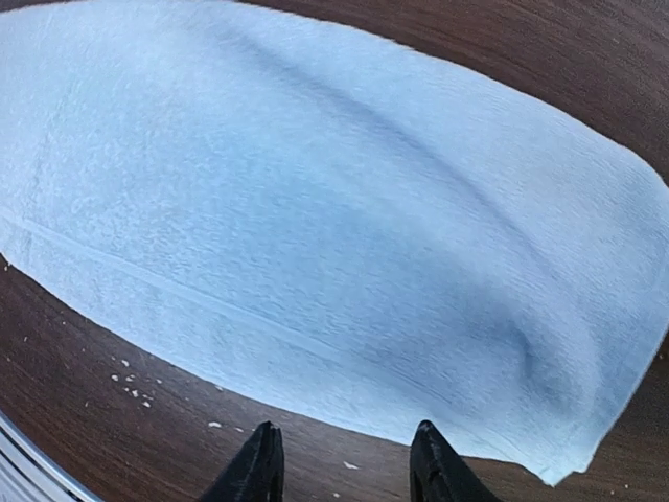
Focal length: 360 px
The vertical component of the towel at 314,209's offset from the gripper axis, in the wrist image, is 4.3 centimetres up.
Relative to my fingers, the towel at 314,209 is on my left.
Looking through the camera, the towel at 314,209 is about 14.7 centimetres away.
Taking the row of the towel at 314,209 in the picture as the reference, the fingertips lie below it.
